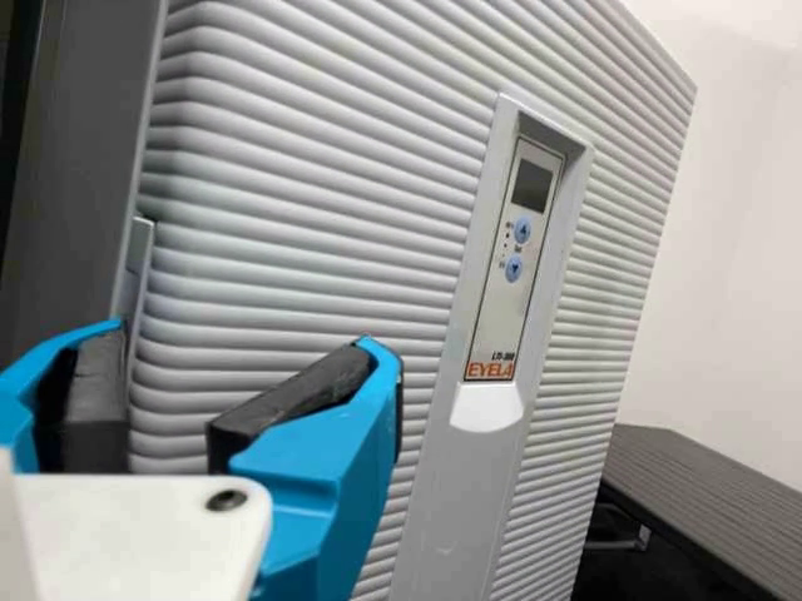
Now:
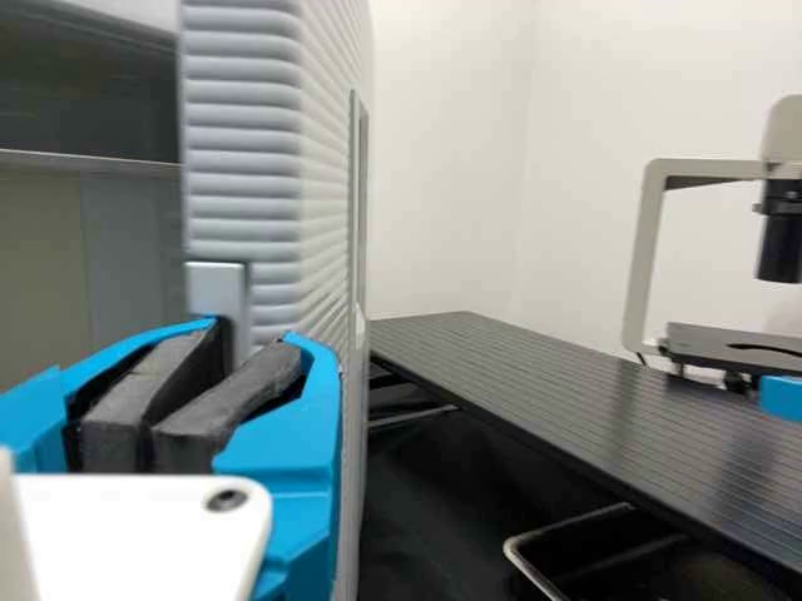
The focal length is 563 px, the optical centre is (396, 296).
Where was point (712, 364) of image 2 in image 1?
out of view
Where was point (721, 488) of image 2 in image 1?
out of view
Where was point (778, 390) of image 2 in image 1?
out of view
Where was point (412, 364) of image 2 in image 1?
[632, 492]
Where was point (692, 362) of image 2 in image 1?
out of view
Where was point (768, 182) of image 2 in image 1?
out of view
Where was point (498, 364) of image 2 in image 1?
[738, 514]
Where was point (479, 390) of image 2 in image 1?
[742, 553]
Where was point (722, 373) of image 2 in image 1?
out of view
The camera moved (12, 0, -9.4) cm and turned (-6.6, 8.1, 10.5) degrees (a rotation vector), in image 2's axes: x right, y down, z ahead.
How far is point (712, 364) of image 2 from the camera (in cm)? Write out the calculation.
Match in image 1: out of view, so can't triangulate
Depth ≈ 60.3 cm
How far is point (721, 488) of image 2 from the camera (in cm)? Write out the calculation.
Match in image 1: out of view, so can't triangulate
Depth ≈ 36.8 cm
